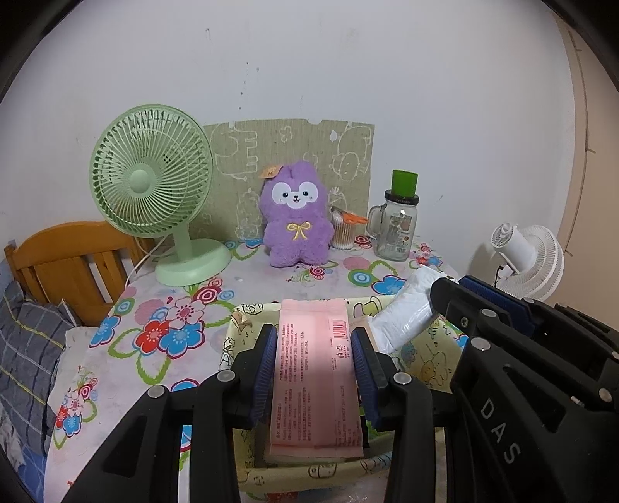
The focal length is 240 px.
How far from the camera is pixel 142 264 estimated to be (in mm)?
487

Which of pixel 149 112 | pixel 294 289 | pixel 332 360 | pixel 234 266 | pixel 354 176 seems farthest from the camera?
pixel 354 176

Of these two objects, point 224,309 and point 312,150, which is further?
point 312,150

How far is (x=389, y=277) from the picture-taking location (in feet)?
1.433

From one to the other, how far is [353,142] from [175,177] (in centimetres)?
38.8

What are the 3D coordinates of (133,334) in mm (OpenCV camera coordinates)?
(-279, 100, 286)

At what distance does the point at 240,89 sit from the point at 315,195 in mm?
298

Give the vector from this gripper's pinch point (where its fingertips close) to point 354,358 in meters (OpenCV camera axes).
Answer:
(0.020, 0.006, -0.025)

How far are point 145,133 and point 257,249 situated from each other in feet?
1.136

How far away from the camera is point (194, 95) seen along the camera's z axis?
367 mm

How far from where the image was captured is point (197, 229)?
538 millimetres

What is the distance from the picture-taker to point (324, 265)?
0.470 meters

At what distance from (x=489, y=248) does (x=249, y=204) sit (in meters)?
0.822

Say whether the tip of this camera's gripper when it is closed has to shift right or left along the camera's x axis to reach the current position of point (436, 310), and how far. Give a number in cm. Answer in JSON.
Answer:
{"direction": "right", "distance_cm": 7.0}

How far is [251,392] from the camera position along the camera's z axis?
7.2 centimetres

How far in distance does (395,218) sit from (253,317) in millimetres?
351

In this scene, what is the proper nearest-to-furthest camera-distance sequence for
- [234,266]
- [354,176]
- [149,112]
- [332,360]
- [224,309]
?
1. [332,360]
2. [149,112]
3. [224,309]
4. [234,266]
5. [354,176]

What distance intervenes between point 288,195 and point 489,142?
0.639 metres

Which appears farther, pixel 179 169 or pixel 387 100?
pixel 387 100

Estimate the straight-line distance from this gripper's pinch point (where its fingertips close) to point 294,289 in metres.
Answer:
0.272

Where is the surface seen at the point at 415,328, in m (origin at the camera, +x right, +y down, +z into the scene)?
(0.061, 0.034, 0.128)

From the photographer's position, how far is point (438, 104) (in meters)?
0.436

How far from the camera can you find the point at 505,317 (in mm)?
75

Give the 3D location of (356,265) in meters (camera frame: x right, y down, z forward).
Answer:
(0.089, -0.010, 0.468)

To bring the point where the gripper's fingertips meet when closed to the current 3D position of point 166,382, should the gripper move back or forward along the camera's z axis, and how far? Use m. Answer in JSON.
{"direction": "forward", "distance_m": 0.099}

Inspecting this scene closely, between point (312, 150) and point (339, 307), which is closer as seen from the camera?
point (339, 307)

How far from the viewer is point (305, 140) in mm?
469
